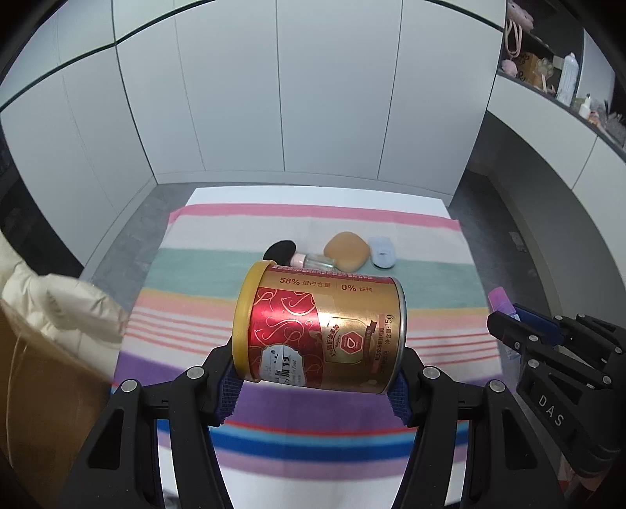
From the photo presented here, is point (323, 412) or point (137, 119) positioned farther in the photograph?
point (137, 119)

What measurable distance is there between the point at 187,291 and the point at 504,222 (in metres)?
1.62

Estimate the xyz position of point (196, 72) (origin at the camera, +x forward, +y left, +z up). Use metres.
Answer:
(0.731, 0.518, 0.867)

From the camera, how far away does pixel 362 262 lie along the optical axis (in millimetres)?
338

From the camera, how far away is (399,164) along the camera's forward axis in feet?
3.38

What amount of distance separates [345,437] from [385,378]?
0.20m

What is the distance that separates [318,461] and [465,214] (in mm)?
1367

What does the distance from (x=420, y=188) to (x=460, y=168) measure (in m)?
0.25

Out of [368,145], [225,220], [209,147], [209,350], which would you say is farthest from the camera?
[209,147]

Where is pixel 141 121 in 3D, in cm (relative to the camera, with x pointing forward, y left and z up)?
(91.9, 95.8, 80.6)

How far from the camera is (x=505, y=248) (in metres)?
0.99

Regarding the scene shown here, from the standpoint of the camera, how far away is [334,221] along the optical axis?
1.326 ft

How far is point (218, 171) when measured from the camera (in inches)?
47.14

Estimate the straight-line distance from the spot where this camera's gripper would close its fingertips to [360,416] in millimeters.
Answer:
173

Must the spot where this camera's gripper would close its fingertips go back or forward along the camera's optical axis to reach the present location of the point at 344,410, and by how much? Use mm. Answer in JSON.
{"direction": "forward", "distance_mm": 99}

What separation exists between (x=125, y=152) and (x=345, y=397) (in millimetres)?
1504

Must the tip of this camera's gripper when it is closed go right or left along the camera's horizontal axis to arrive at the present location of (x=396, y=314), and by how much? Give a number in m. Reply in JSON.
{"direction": "right", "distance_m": 0.031}

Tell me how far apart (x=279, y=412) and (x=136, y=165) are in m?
1.51

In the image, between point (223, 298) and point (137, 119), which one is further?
point (137, 119)

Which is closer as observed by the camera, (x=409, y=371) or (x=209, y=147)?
(x=409, y=371)

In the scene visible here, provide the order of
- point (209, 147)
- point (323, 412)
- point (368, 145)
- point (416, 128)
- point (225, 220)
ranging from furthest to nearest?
point (209, 147), point (368, 145), point (416, 128), point (225, 220), point (323, 412)

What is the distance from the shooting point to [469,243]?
100.3 centimetres

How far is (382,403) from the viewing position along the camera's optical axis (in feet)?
0.76

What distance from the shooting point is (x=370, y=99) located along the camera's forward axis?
2.617ft

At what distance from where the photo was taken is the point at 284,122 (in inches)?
37.12

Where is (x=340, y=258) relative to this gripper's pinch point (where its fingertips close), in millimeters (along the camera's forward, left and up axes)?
(207, -42, 43)

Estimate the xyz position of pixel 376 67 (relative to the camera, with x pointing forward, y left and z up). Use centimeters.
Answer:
(67.9, -25.6, 76.5)
